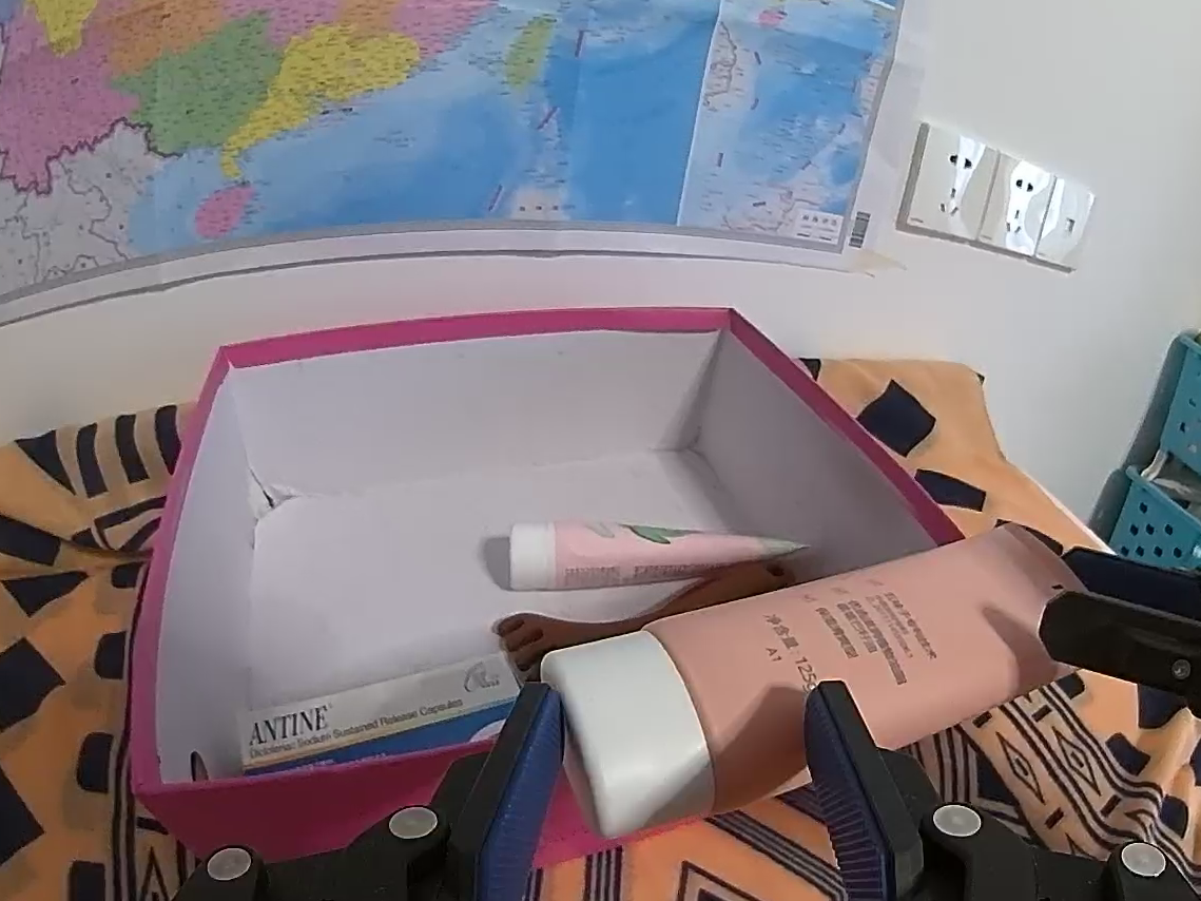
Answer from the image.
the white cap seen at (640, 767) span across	1.0 inches.
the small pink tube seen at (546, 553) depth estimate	11.8 inches.
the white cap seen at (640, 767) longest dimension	1.5 inches.
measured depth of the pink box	13.4 inches.
